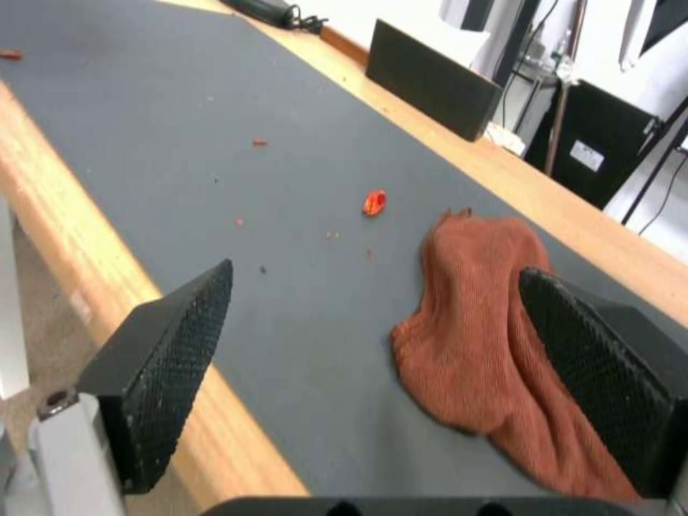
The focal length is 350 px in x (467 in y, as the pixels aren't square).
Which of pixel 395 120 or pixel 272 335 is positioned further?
pixel 395 120

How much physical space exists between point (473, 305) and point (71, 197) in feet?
0.773

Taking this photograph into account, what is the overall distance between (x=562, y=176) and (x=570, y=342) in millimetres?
2563

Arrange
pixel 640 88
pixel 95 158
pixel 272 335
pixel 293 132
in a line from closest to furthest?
pixel 272 335 < pixel 95 158 < pixel 293 132 < pixel 640 88

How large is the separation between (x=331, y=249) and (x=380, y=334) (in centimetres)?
6.3

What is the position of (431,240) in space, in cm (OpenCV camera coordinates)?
(6.6, -1.1, 26.6)

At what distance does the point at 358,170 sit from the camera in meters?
0.354

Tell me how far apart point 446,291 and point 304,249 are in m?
0.096

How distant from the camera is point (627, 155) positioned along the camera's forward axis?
1999mm

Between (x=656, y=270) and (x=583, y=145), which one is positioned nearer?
(x=656, y=270)

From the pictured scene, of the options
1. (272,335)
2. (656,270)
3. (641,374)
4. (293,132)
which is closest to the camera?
(641,374)

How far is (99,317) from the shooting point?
160 mm

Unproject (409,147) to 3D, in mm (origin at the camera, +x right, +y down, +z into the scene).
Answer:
(84, -110, 454)

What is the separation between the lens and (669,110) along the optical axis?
188.6 cm

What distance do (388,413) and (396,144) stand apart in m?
0.322

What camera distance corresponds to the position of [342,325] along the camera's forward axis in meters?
0.204

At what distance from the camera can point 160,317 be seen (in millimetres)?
87

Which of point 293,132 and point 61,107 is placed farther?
point 293,132

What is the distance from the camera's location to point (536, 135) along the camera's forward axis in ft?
7.542

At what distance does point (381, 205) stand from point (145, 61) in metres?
0.273

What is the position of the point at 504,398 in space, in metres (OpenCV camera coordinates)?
(0.078, 0.051, 0.171)

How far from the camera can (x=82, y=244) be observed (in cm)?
18.1

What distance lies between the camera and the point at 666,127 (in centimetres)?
185.8
